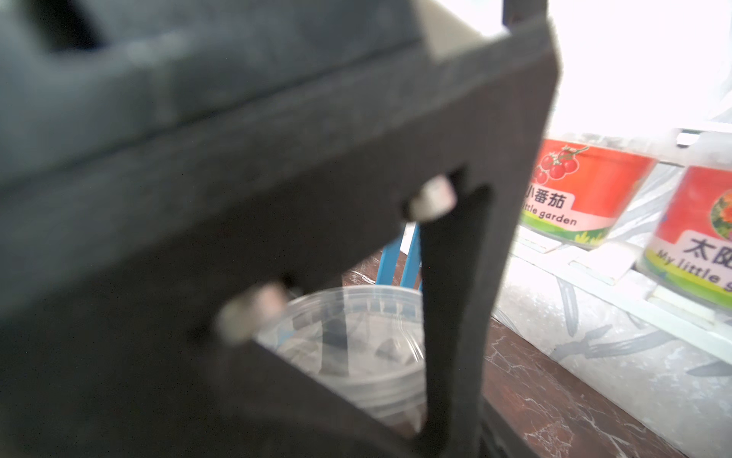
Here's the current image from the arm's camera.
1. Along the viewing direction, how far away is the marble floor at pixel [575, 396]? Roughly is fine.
16 in
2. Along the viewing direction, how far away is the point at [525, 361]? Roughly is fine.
18 in
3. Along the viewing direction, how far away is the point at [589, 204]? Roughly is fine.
6 in
